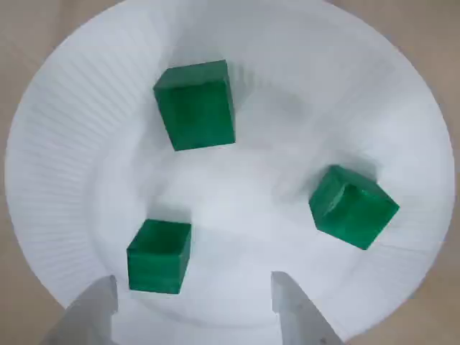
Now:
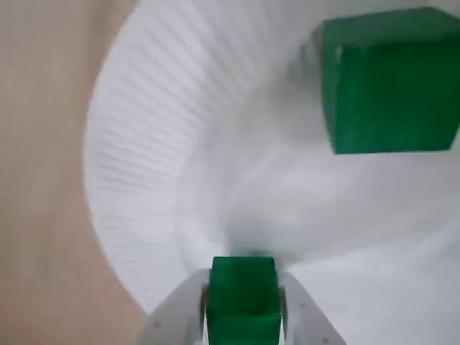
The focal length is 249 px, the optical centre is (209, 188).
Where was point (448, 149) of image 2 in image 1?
[235, 143]
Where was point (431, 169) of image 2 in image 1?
[257, 159]
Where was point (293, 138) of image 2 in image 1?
[165, 146]
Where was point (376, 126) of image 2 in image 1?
[188, 134]
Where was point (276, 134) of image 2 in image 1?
[152, 144]
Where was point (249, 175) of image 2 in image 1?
[141, 177]
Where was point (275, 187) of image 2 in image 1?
[162, 184]
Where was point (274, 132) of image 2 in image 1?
[150, 143]
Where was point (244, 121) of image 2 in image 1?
[126, 136]
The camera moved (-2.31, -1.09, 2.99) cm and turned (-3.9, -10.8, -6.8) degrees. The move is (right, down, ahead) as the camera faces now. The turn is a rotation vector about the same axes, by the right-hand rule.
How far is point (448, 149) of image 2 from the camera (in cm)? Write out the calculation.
Match in image 1: (235, 143)
Lens distortion: small
Corrected for the turn = (235, 143) rotated by (3.9, 10.8, 6.8) degrees = (291, 130)
Parallax in x = 291 - 448 = -157 px
Pixels from centre = 291 - 209 = 82 px
Depth = (focal length * move right - pixels from centre * move ahead) / parallax = (249 * (-2.31) - 82 * 2.99) / (-157) = (-575.19 - 245.18) / (-157) = -820.37 / (-157) = 5.2 cm
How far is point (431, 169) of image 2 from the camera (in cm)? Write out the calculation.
Match in image 1: (257, 159)
Lens distortion: small
Corrected for the turn = (257, 159) rotated by (3.9, 10.8, 6.8) degrees = (313, 149)
Parallax in x = 313 - 431 = -118 px
Pixels from centre = 313 - 209 = 104 px
Depth = (focal length * move right - pixels from centre * move ahead) / parallax = (249 * (-2.31) - 104 * 2.99) / (-118) = (-575.19 - 310.96) / (-118) = -886.15 / (-118) = 7.5 cm
